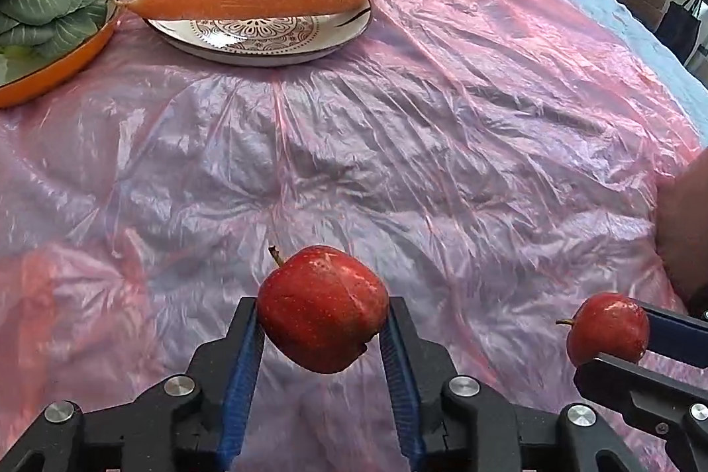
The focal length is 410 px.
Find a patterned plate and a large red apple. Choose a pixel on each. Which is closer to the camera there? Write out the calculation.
Patterned plate: at (269, 43), depth ≈ 27.6 cm
Large red apple: at (321, 306), depth ≈ 9.9 cm
Comparison: 9.9 < 27.6
Answer: large red apple
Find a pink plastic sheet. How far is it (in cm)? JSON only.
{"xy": [487, 147], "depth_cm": 23.7}
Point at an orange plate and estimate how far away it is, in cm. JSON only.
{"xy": [45, 79], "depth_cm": 21.6}
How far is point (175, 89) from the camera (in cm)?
22.8
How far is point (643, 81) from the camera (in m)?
0.385
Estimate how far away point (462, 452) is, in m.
0.064
